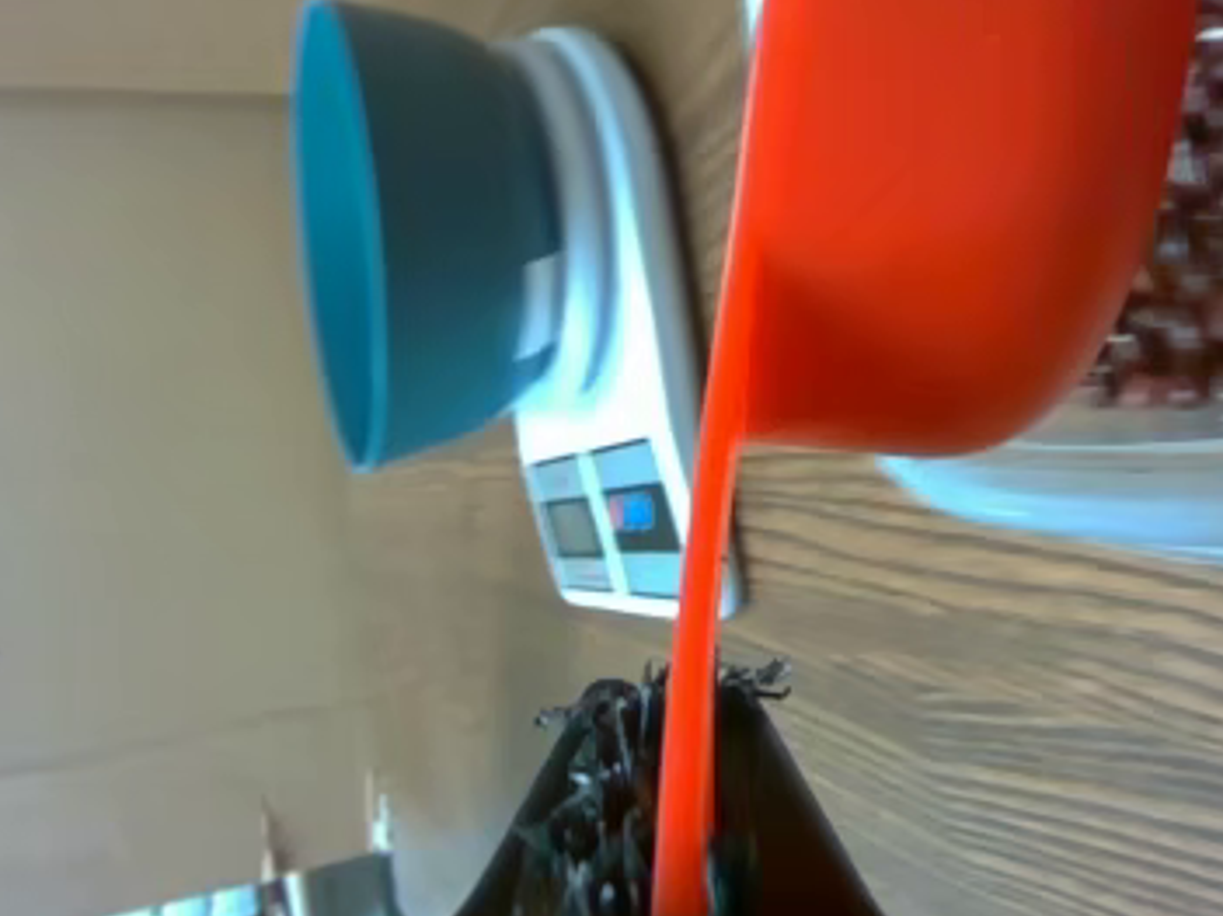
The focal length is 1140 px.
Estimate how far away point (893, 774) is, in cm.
29.7
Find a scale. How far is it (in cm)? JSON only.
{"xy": [611, 405], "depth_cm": 39.2}
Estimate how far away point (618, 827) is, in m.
0.067
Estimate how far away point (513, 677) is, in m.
0.624
